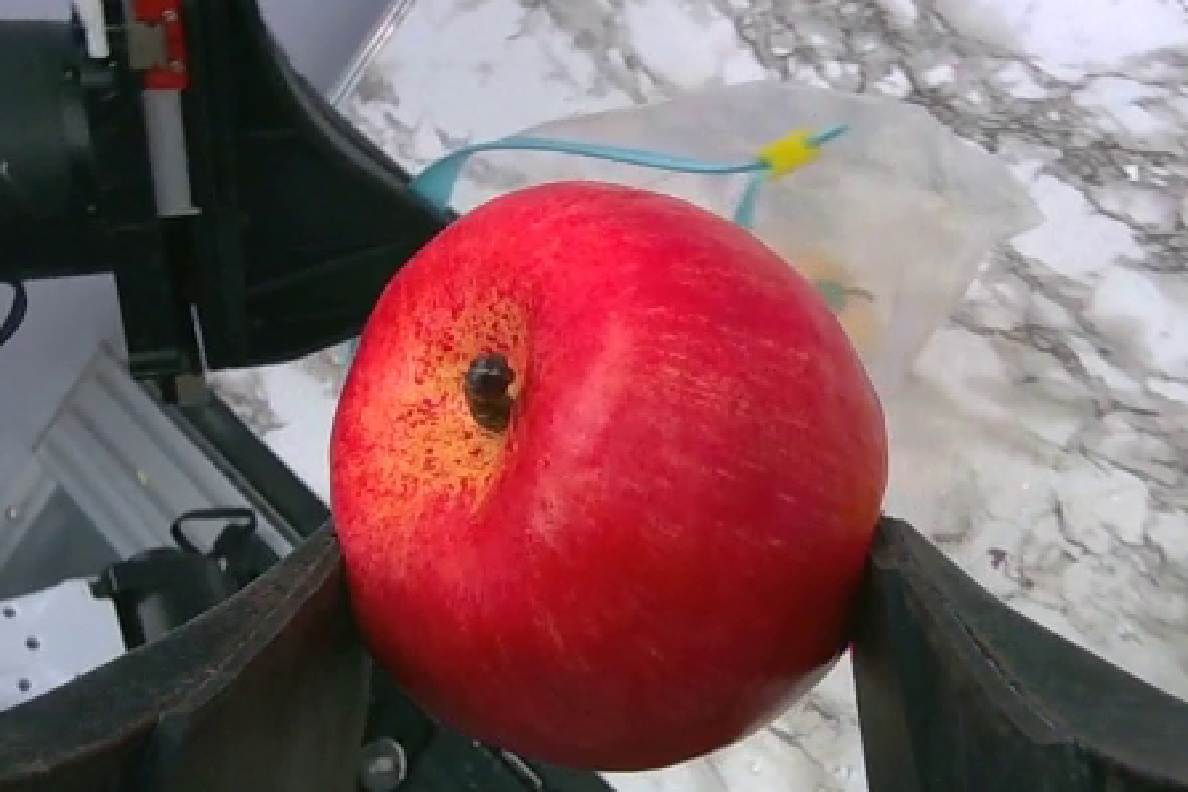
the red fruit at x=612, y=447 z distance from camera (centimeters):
11
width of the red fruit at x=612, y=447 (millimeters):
67
